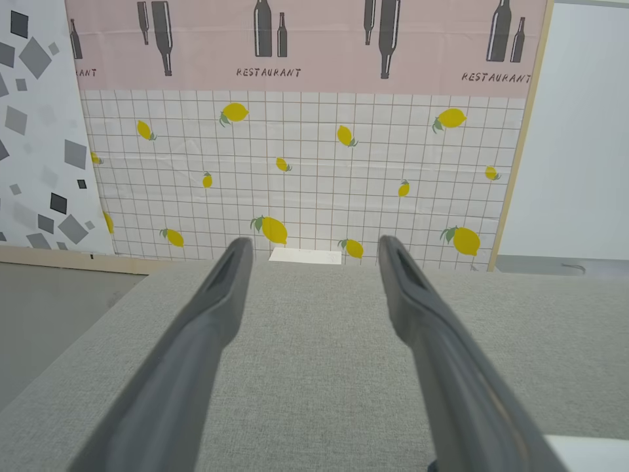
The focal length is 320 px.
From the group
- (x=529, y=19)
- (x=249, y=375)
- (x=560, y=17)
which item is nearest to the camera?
(x=249, y=375)

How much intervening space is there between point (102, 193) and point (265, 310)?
3.007 ft

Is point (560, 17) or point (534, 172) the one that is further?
point (534, 172)

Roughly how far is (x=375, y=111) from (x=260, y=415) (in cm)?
79.5

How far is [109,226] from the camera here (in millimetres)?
1056

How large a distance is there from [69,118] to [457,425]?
3.991 ft

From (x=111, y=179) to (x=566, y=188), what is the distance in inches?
58.33

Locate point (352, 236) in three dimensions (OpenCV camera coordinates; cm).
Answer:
(11.6, 0.0, 100.7)

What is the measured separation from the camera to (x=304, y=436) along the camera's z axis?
24.9 cm

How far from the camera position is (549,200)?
1.076m

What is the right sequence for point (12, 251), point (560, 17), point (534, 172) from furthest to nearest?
point (12, 251) → point (534, 172) → point (560, 17)

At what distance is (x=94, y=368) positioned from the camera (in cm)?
31.8

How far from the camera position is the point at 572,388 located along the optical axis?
286 mm

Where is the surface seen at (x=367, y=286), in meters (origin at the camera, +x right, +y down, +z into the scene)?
(0.072, 0.067, 0.443)

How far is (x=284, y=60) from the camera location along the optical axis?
0.819m

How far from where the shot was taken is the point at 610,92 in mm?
935

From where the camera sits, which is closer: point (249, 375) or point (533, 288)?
point (249, 375)

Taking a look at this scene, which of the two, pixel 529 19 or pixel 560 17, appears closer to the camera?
pixel 529 19

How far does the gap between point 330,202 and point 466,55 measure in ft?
1.696

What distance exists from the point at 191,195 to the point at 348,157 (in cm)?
50.0

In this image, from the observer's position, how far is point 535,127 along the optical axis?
3.224 ft

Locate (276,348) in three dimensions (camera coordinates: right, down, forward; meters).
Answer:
(-0.040, 0.116, 0.333)

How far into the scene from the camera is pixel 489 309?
0.394 meters
